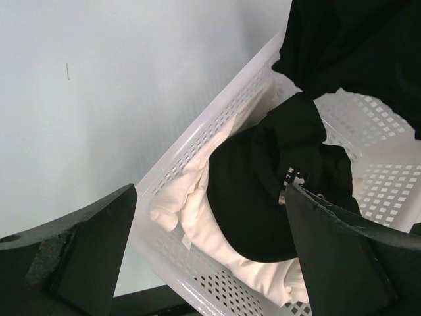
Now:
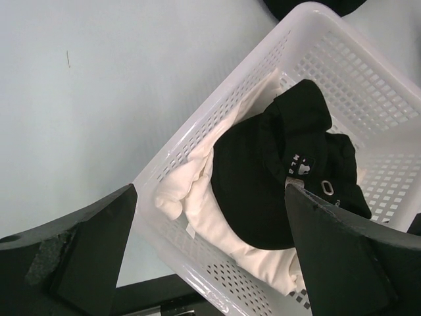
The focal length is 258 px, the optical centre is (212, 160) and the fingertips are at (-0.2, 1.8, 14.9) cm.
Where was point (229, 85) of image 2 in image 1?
[224, 99]
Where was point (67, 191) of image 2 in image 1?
[66, 200]
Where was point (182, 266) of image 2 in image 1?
[175, 278]
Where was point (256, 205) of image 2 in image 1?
[250, 218]
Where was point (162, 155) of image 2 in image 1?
[157, 169]
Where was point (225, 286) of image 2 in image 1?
[219, 298]
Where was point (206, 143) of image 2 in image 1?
[201, 156]
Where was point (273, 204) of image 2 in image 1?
[267, 217]
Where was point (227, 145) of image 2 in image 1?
[222, 157]
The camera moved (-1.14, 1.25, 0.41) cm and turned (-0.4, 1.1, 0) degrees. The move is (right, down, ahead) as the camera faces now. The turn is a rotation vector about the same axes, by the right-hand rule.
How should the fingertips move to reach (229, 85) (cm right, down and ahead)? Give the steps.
In image 1: (224, 99)
Lens distortion: small
Without the rotation = (224, 99) rotated by (0.4, -1.1, 0) degrees = (219, 97)
Shift in y = 97 - 85 = 12 px
Pixels from centre = 97 - 160 = -63 px
Depth = (focal length * move down - pixels from centre * move ahead) / shift = (258 * 1.25 - (-63) * 0.41) / 12 = (322.5 - (-25.83)) / 12 = 348.33 / 12 = 29.0 cm
Right of the camera = (x - centre x) * depth / focal length = (229 - 212) * 29.0 / 258 = 1.9 cm
Down from the camera = (y - centre y) * depth / focal length = (85 - 160) * 29.0 / 258 = -8.4 cm
From the fingertips = (right, down, depth) - fingertips = (1.9, -8.4, 29.0) - (-0.2, 1.8, 14.9) = (2.1, -10.2, 14.1) cm
If I closed now, would that point be between the fingertips? no
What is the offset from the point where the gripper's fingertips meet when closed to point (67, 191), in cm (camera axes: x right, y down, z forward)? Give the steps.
In image 1: (66, 200)
Lens distortion: small
Without the rotation = (66, 200) rotated by (0.4, -1.1, 0) degrees = (60, 199)
Shift in y = 199 - 191 = 8 px, too small to triangulate
Estimated depth ≈ 33.2 cm
Right of the camera ≈ -18.9 cm
Down from the camera ≈ 4.0 cm
From the fingertips = (right, down, depth) - fingertips = (-18.9, 4.0, 33.2) - (-0.2, 1.8, 14.9) = (-18.7, 2.2, 18.3) cm
If I closed now, would that point be between the fingertips? no
